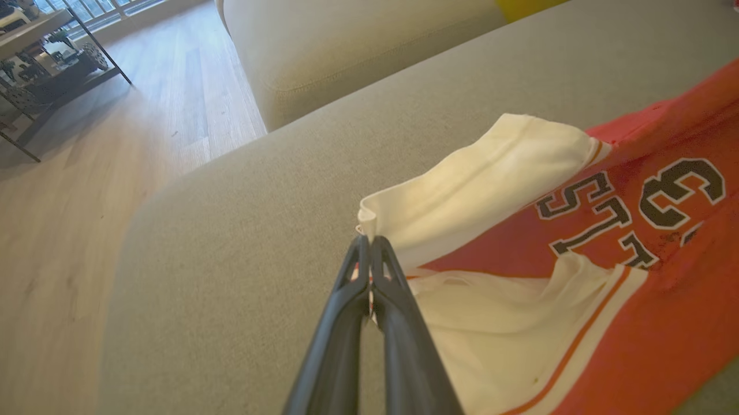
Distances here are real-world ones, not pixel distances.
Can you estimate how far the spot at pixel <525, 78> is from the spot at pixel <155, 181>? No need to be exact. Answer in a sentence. That's roughly 120 cm.
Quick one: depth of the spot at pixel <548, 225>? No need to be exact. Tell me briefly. Roughly 21 cm from the viewpoint.
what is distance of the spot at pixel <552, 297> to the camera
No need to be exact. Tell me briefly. Somewhere near 18 cm.
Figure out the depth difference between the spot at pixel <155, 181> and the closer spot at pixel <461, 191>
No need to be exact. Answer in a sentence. My estimate is 89 cm.
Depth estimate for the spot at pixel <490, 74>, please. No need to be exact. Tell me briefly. Roughly 35 cm from the viewpoint.
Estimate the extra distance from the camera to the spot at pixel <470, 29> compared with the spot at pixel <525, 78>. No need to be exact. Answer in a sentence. The spot at pixel <470, 29> sits 29 cm further back.
